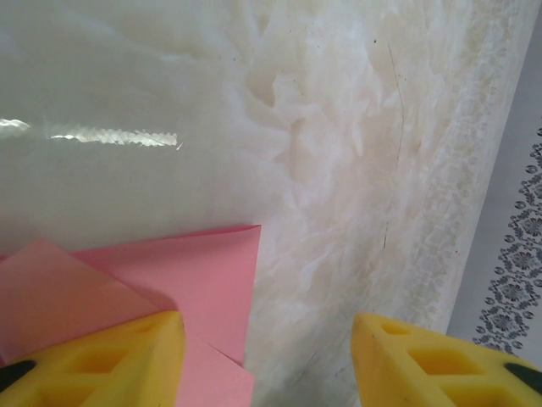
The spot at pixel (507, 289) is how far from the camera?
56.4 centimeters
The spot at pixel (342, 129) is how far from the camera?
13.9 centimeters
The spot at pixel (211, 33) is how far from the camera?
8.0 centimeters
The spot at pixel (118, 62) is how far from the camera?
6.6 centimeters
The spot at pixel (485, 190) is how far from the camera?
49.7 centimeters
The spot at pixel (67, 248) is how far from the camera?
6.7 centimeters
